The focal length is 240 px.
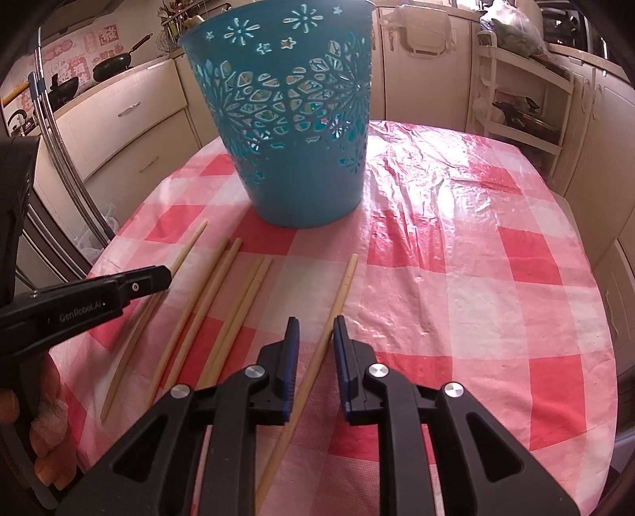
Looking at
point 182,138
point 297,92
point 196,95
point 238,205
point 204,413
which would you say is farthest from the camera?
point 182,138

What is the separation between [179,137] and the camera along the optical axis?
111.5 cm

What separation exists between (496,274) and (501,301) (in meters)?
0.022

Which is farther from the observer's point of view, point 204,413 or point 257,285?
point 257,285

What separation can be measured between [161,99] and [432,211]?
1416 mm

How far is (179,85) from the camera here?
932 mm

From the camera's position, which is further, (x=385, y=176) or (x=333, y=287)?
(x=385, y=176)

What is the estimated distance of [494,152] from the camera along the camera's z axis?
9.50 inches

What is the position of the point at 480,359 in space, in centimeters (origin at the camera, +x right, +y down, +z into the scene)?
(8.8, 5.1, 10.4)

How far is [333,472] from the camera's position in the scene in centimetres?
8.1

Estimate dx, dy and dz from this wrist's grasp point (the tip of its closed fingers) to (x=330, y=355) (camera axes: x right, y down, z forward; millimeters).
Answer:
(6, 10, -8)

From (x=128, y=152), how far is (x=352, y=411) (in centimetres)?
133.5

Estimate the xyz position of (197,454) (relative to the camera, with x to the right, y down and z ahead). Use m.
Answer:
(-0.037, 0.058, 0.051)

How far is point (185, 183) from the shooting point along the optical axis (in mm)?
268

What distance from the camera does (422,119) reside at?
0.856m

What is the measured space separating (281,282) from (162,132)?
4.525 feet

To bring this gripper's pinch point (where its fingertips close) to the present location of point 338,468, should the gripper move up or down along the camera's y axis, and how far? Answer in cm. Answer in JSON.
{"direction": "down", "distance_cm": 5.6}

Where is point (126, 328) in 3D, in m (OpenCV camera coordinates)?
(-0.149, 0.049, 0.142)

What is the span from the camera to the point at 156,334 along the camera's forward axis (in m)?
0.138

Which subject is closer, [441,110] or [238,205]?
[238,205]

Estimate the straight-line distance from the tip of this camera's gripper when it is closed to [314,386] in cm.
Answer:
3.0

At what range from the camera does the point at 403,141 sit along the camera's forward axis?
26.7 cm

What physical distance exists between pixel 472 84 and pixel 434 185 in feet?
3.086

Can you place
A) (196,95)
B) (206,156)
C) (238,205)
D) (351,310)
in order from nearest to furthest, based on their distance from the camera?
(351,310) → (238,205) → (206,156) → (196,95)

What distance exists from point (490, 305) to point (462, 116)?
1.065m

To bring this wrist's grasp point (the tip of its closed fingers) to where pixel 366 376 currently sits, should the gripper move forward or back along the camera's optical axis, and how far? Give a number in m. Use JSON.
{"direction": "back", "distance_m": 0.053}

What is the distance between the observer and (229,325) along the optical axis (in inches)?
5.38
